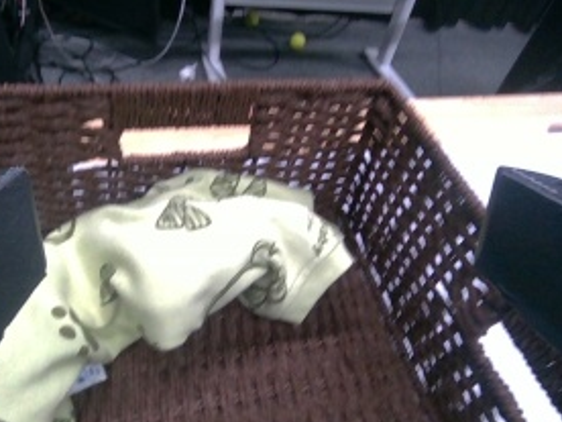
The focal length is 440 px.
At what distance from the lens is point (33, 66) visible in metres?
1.485

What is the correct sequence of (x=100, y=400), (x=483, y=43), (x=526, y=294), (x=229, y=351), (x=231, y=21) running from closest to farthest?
(x=526, y=294) → (x=100, y=400) → (x=229, y=351) → (x=231, y=21) → (x=483, y=43)

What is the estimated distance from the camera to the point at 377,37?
6.317 ft

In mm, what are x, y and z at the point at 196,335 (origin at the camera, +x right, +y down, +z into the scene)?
(-56, 81, 286)

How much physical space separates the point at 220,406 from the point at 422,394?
0.136 metres

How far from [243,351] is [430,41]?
2.339 m

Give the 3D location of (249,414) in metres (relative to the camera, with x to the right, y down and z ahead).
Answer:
(-0.019, 0.121, 0.260)

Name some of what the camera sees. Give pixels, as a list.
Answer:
- cloth [182, 261]

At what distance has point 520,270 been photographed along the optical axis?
0.277 feet

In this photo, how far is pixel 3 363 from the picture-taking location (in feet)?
0.717

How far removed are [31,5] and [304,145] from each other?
161.2 centimetres

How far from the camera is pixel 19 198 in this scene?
0.249ft

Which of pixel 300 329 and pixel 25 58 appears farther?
pixel 25 58

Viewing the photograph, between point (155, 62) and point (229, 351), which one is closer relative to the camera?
point (229, 351)

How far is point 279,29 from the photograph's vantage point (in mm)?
1756

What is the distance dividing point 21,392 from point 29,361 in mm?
15

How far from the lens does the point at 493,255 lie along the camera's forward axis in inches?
3.57

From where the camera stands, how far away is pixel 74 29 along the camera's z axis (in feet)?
5.261
